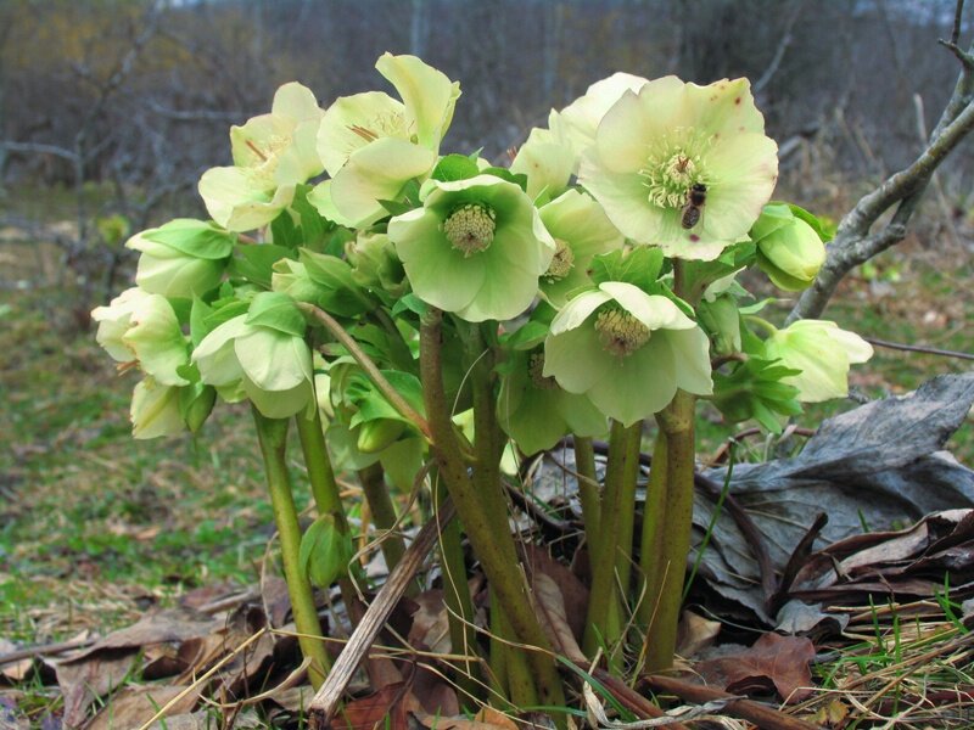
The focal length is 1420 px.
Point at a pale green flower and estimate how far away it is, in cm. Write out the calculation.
Pixel: (681, 162)
Edges: (578, 174), (776, 157)
Size in pixels = sqrt((776 - 578)^2 + (174 - 157)^2) = 199 px
Real size: about 6.5 cm
Distance from the camera = focal length * real size / size in pixels = 1420 * 6.5 / 199 = 46.4 cm
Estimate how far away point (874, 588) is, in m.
0.568
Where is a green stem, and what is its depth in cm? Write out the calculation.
Pixel: (482, 517)
Edges: (424, 316), (563, 725)
Size in pixels = sqrt((563 - 424)^2 + (725 - 316)^2) = 432 px
Real size: about 15.1 cm
Distance from the camera = focal length * real size / size in pixels = 1420 * 15.1 / 432 = 49.6 cm
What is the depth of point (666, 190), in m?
0.466
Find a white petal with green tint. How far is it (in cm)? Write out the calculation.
Pixel: (378, 178)
Edges: (336, 208), (424, 147)
Size in pixels = sqrt((424 - 336)^2 + (208 - 147)^2) = 107 px
Real size: about 3.5 cm
Distance from the camera = focal length * real size / size in pixels = 1420 * 3.5 / 107 = 46.4 cm
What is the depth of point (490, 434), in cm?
50.4
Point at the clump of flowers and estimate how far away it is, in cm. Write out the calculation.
Pixel: (482, 327)
Edges: (99, 327), (860, 340)
Size in pixels = sqrt((860 - 99)^2 + (340 - 327)^2) = 761 px
Real size: about 26.4 cm
Distance from the camera = focal length * real size / size in pixels = 1420 * 26.4 / 761 = 49.3 cm
